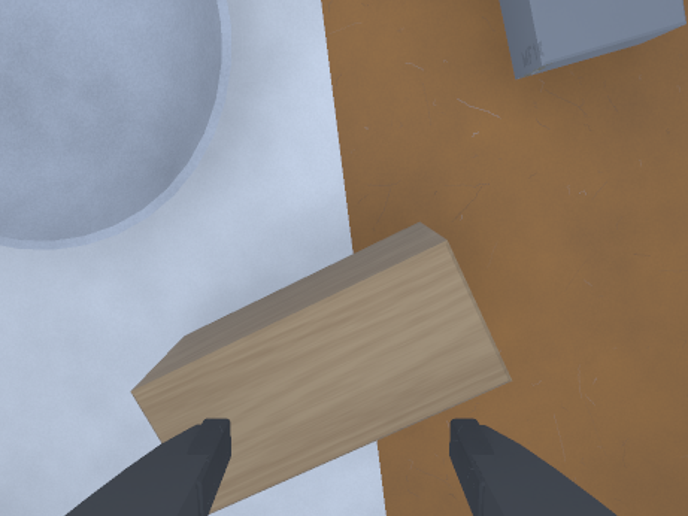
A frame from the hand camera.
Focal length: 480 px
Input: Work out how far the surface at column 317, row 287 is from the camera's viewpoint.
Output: 15.4 cm
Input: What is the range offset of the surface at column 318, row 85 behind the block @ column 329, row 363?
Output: 3.5 cm
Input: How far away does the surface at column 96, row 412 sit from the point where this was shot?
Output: 19.3 cm
